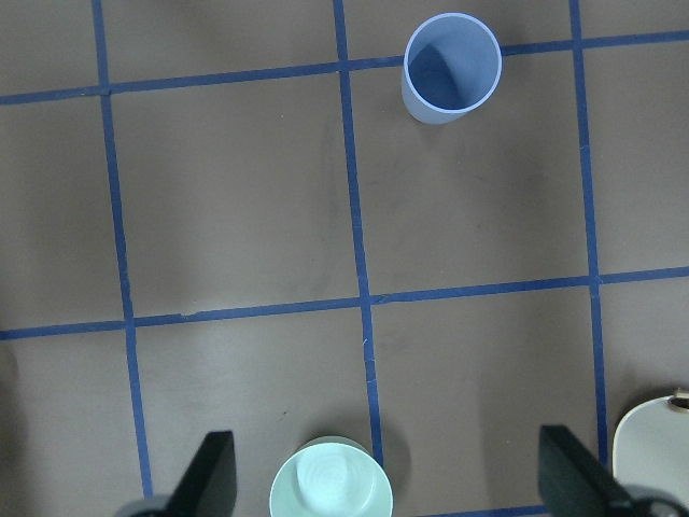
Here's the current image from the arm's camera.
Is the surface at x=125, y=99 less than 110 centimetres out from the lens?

yes

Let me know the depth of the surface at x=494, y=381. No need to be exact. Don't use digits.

fifty-two centimetres

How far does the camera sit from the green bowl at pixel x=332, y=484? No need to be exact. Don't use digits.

fifty-three centimetres

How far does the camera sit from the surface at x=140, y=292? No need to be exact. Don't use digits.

fifty-one centimetres

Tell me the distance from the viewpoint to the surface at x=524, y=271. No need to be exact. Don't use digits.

fifty-one centimetres

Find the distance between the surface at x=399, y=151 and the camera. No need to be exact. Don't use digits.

fifty-one centimetres

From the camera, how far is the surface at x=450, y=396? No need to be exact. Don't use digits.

fifty-two centimetres

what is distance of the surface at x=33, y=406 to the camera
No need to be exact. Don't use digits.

fifty-two centimetres

